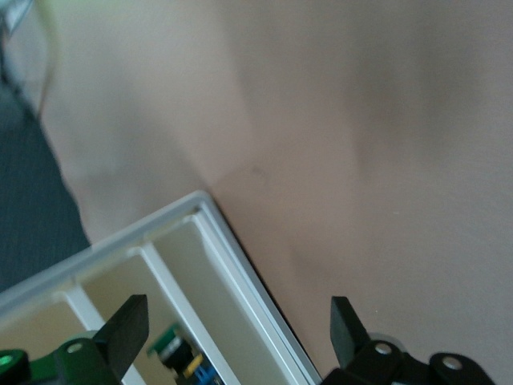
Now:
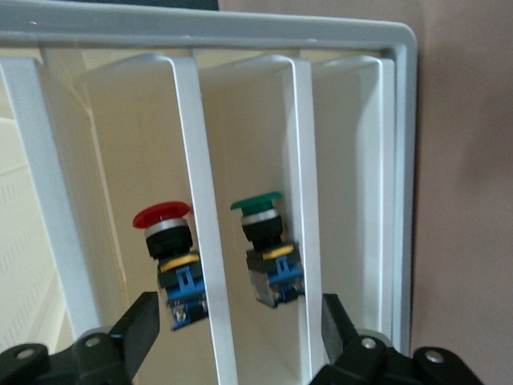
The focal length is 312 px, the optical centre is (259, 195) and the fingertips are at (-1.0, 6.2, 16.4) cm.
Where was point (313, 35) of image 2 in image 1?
[145, 230]
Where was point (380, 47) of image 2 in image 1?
[191, 208]
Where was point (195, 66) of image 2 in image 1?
[80, 287]
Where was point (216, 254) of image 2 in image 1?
out of view
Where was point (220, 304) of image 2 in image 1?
out of view
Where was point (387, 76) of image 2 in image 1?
[202, 221]
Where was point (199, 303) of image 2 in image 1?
out of view
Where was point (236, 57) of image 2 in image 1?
[104, 264]
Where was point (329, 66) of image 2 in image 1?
[165, 233]
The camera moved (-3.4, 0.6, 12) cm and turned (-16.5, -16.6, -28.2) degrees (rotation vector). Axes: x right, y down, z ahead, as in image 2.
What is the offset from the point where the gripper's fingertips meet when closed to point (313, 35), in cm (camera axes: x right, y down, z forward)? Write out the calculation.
Same point in image 1: (145, 230)
Lens distortion: small
With the camera's turn undone = (145, 230) rotated by (16.5, 16.6, 28.2) degrees = (254, 108)
Shift in y = 108 − 35 = 73 px
Pixels from centre = 108 − 195 = -87 px
Depth = (focal length × move down − pixels from centre × move ahead) / shift = (312 × 0.6 − (-87) × 12) / 73 = (187.2 − (-1044)) / 73 = 1231.2 / 73 = 16.9 cm
Right of the camera = (x − centre x) × depth / focal length = (313 − 259) × 16.9 / 312 = 2.9 cm
Down from the camera = (y − centre y) × depth / focal length = (35 − 195) × 16.9 / 312 = -8.7 cm
From the fingertips = (right, down, depth) − fingertips = (2.9, -8.7, 16.9) − (-1.0, 6.2, 16.4) = (3.9, -14.9, 0.5) cm
Is that point where the fingertips would close? no
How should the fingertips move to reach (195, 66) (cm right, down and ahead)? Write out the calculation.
Same point in image 1: (80, 287)
Lens distortion: small
With the camera's turn undone = (80, 287) rotated by (16.5, 16.6, 28.2) degrees = (185, 130)
Shift in y = 130 − 66 = 64 px
Pixels from centre = 130 − 195 = -65 px
Depth = (focal length × move down − pixels from centre × move ahead) / shift = (312 × 0.6 − (-65) × 12) / 64 = (187.2 − (-780)) / 64 = 967.2 / 64 = 15.1 cm
Right of the camera = (x − centre x) × depth / focal length = (195 − 259) × 15.1 / 312 = -3.1 cm
Down from the camera = (y − centre y) × depth / focal length = (66 − 195) × 15.1 / 312 = -6.2 cm
From the fingertips = (right, down, depth) − fingertips = (-3.1, -6.2, 15.1) − (-1.0, 6.2, 16.4) = (-2.1, -12.4, -1.3) cm
Is that point where the fingertips would close? no
